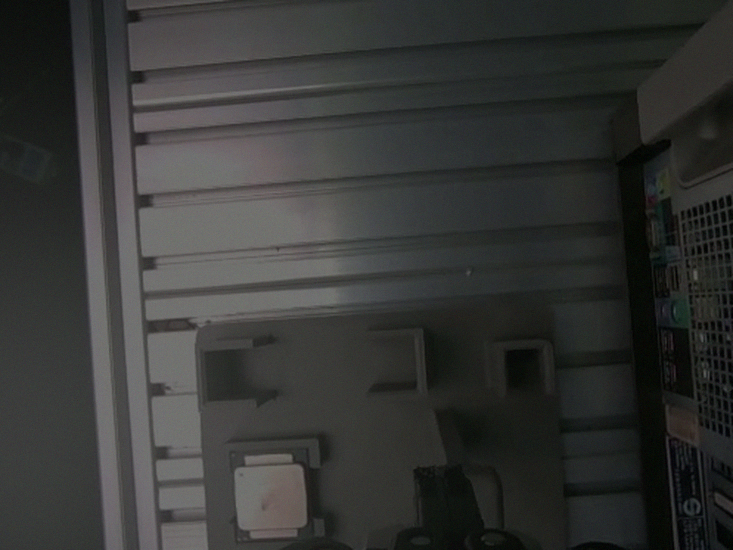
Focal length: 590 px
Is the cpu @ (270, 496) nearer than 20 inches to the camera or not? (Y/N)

Y

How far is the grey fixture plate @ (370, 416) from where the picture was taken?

Approximately 13.9 inches.

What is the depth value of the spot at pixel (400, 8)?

I'd estimate 14.5 inches.

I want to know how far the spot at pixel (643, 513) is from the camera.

The spot at pixel (643, 513) sits about 13.4 inches away.

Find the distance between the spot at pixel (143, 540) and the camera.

About 14.5 inches from the camera.

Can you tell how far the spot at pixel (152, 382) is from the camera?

Close to 14.7 inches.

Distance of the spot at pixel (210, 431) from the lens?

Maybe 14.2 inches.

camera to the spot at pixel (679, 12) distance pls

Estimated at 13.8 inches.

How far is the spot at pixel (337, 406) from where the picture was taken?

Estimated at 13.9 inches.

